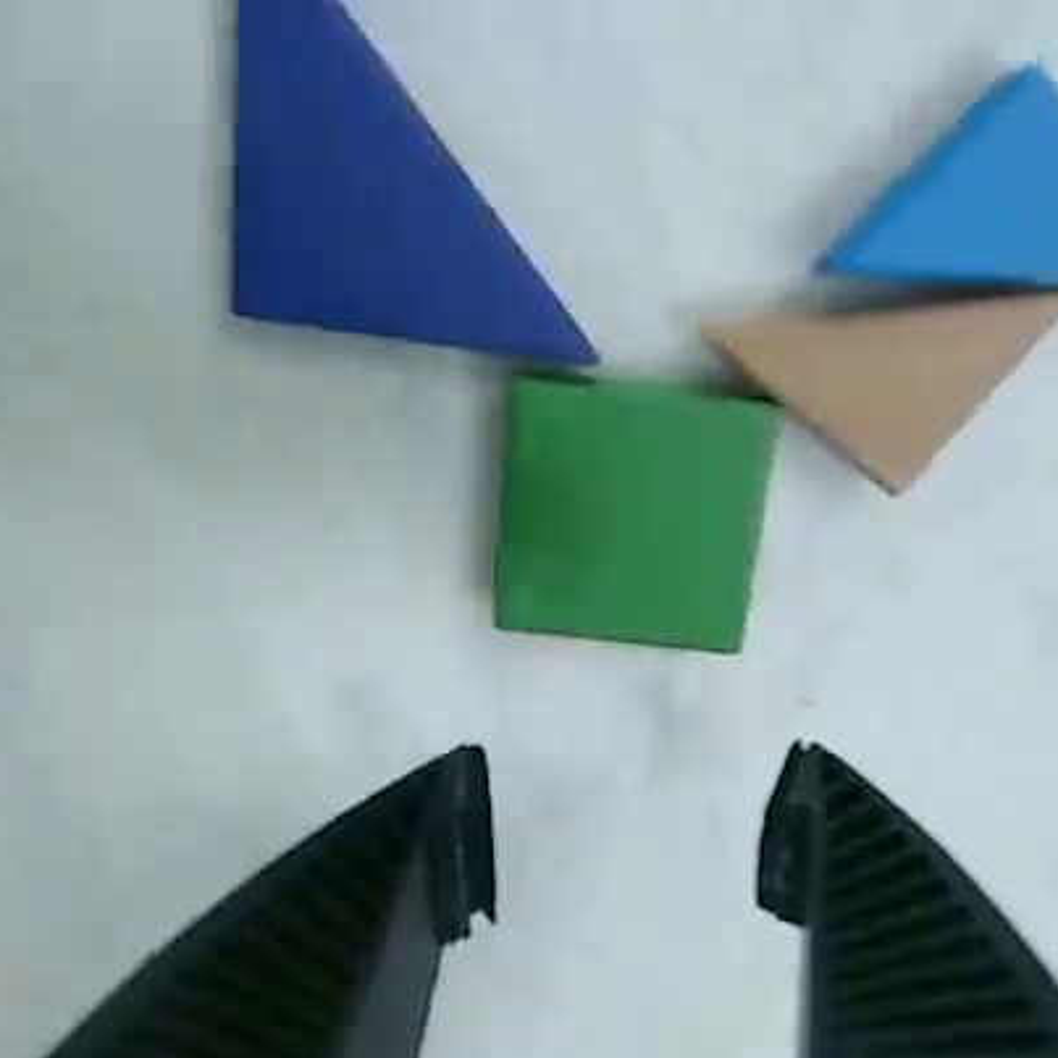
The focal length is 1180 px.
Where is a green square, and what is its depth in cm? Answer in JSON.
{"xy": [634, 507], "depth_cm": 15.8}
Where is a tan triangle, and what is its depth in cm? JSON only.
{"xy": [891, 379], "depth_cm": 15.0}
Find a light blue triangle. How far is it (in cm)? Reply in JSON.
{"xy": [1006, 195], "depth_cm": 14.1}
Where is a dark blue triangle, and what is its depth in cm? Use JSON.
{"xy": [360, 206], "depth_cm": 14.5}
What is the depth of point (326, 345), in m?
0.159
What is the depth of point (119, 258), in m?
0.156
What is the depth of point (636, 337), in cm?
15.7
